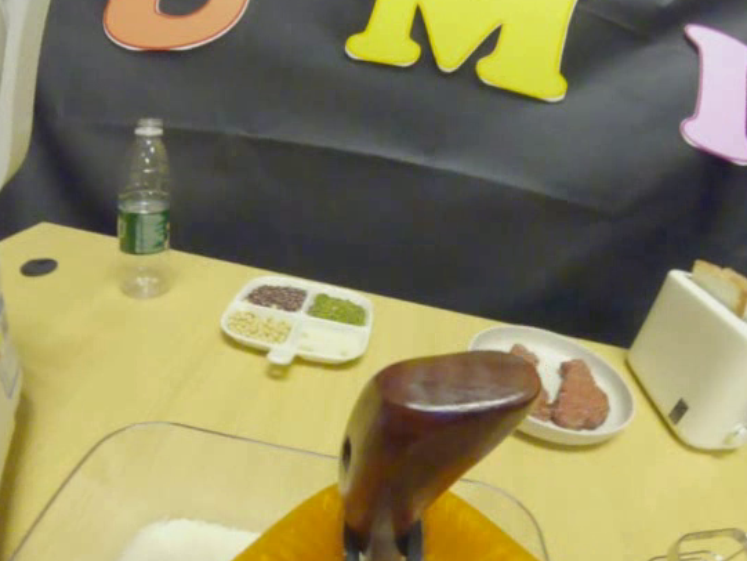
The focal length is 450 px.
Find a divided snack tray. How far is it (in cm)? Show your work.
Position in the image: (297, 321)
Opposite edges: (225, 308), (370, 338)
Size in the image = √((370 - 225)² + (338 - 308)²) = 148 px
Actual size ≈ 16.2 cm
Depth = focal length × actual size / size in the image = 450 × 16.2 / 148 = 49.3 cm
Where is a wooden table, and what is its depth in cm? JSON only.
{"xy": [107, 355], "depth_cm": 36.0}
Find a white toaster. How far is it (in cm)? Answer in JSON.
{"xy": [714, 355], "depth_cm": 36.9}
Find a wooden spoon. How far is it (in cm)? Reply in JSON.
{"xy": [435, 411], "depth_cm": 7.3}
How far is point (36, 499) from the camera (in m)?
0.198
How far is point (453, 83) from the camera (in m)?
0.583
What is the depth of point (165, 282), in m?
0.480
